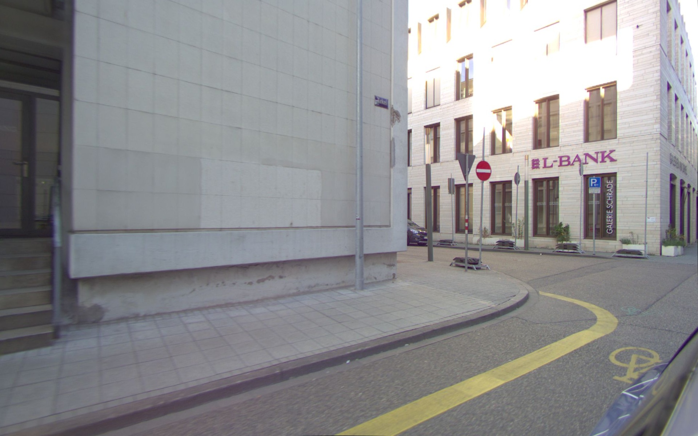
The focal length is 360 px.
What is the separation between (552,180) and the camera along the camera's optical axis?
2197cm

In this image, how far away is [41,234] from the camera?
570 centimetres

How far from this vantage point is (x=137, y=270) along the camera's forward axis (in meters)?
4.61

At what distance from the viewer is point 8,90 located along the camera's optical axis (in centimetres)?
548

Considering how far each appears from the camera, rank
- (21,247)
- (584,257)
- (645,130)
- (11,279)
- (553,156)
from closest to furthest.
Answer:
(11,279) < (21,247) < (584,257) < (645,130) < (553,156)

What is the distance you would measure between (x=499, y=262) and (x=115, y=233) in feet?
36.9

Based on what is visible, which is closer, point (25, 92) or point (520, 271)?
point (25, 92)

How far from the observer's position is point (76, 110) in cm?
414

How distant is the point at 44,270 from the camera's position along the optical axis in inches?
175

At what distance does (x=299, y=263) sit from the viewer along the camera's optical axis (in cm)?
635

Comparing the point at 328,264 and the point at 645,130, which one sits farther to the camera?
the point at 645,130

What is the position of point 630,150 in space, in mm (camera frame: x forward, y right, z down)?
(16004, 12717, -2683)

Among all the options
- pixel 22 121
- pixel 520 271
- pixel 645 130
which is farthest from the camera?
pixel 645 130

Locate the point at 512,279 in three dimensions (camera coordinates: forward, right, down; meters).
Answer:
(8.71, 4.05, 1.53)

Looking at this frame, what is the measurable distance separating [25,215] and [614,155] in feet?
67.2

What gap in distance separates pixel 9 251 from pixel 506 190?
2273 centimetres

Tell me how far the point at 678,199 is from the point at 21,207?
2503cm

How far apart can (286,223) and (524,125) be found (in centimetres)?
1791

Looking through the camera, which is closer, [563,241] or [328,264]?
[328,264]

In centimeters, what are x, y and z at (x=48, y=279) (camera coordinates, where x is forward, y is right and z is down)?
(444, -363, 77)

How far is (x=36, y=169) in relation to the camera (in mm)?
5708

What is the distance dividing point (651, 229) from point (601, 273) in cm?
867

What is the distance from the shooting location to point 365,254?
7.37 metres
